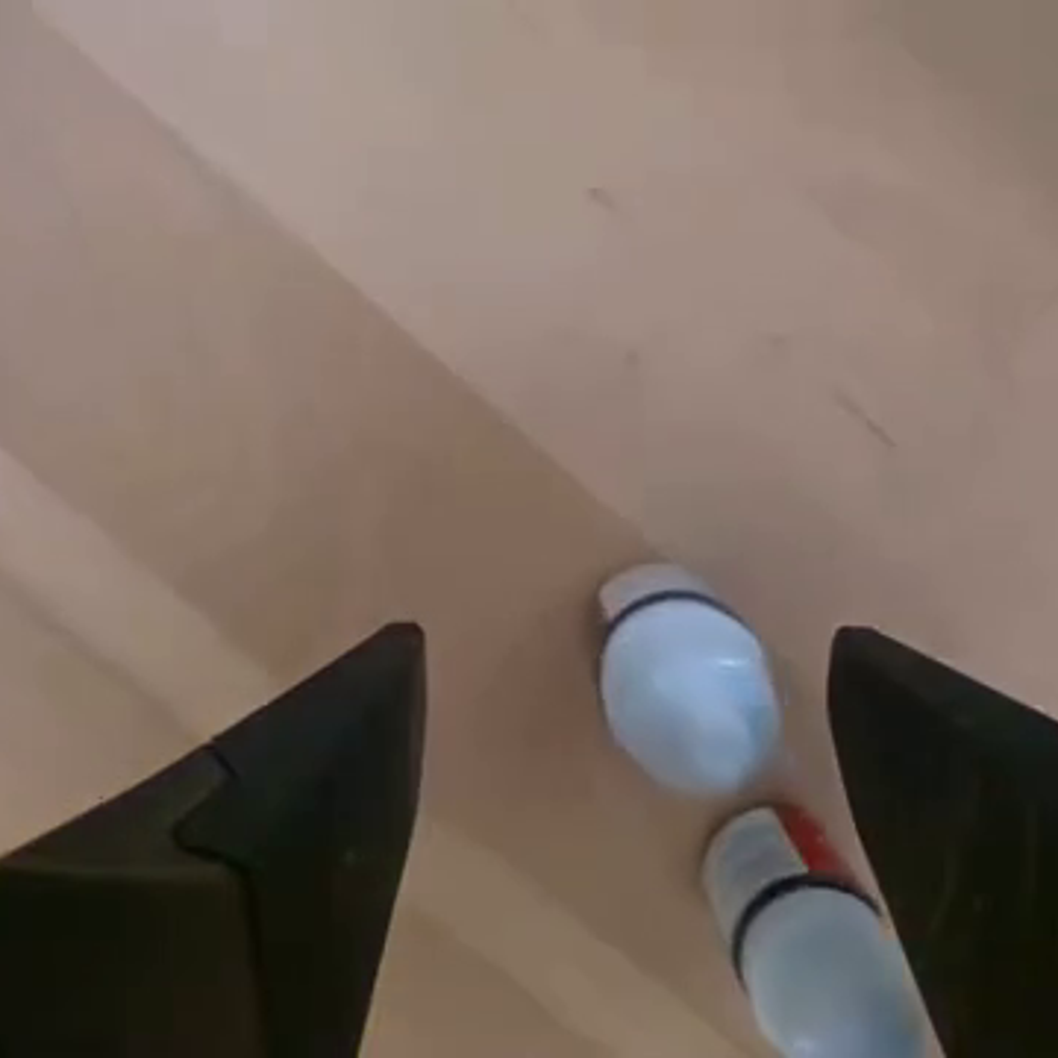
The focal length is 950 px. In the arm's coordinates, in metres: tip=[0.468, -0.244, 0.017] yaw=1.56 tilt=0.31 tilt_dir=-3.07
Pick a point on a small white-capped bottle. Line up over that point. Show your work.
Small white-capped bottle: at (689, 700)
Where the gripper would land: (639, 690)
Offset right in the picture: about 0.005 m
Offset up in the picture: about 0.000 m
Picture right, in the arm's axes = (cos(yaw), sin(yaw)) = (cos(1.56), sin(1.56)) = (0.011, 1.000)
Picture up, in the arm's axes = (-sin(yaw), cos(yaw)) = (-1.000, 0.011)
Move = offset right * picture right + offset up * picture up = 0.005 * (0.011, 1.000) + 0.000 * (-1.000, 0.011) = (0.000, 0.005) m
Target = tip + move = (0.468, -0.244) + (0.000, 0.005) = (0.468, -0.239) m
Distance to move = sqrt(0.000^2 + 0.005^2) = 0.005 m
Already lined up (within 0.02 m)? 0.005 < 0.02, so yes
